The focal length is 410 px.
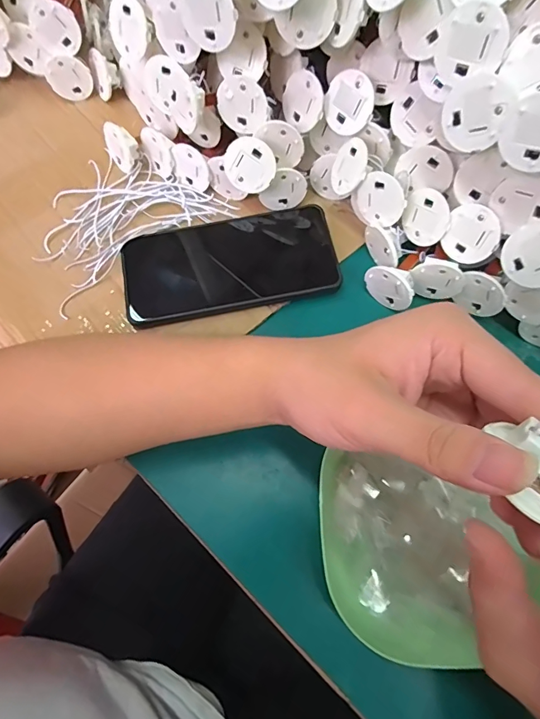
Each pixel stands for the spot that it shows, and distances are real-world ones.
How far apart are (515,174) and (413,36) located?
105mm

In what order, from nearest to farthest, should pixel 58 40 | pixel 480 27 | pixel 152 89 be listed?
pixel 480 27
pixel 152 89
pixel 58 40

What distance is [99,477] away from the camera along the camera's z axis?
0.705 m

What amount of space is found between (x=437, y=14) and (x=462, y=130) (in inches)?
2.56

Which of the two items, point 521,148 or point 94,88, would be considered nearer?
point 521,148

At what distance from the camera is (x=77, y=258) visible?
33.3cm

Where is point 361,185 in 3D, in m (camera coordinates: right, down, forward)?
(0.067, -0.126, 0.301)

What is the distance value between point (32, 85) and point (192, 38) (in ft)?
0.735

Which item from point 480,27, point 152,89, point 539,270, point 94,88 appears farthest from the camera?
point 94,88

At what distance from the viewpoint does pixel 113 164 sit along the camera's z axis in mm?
365

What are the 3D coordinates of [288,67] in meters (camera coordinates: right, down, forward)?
(0.013, -0.217, 0.307)

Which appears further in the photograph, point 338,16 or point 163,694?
point 163,694

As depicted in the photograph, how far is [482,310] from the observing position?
0.304 meters

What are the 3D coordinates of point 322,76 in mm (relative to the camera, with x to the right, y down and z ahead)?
(40, -220, 320)

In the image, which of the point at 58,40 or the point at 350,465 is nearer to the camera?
the point at 350,465

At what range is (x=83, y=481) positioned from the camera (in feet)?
2.285

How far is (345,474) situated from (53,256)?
0.281m

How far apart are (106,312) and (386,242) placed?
220 mm

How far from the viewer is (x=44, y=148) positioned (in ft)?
1.256

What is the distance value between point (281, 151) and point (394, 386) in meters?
0.229

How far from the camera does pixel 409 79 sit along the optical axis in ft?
0.907

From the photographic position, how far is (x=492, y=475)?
122 millimetres

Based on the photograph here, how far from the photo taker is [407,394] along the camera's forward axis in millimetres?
161
